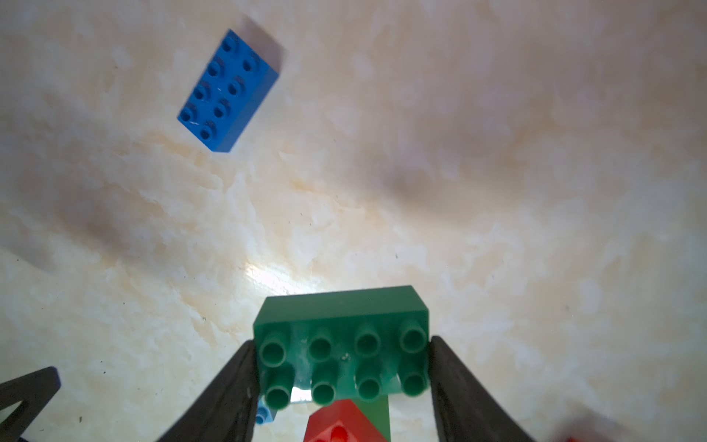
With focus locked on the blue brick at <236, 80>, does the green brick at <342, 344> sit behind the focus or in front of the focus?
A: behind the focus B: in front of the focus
B: in front of the focus
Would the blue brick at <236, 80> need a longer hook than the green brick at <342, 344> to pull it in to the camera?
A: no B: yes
B: yes
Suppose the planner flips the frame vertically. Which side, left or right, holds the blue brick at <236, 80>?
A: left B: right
A: left
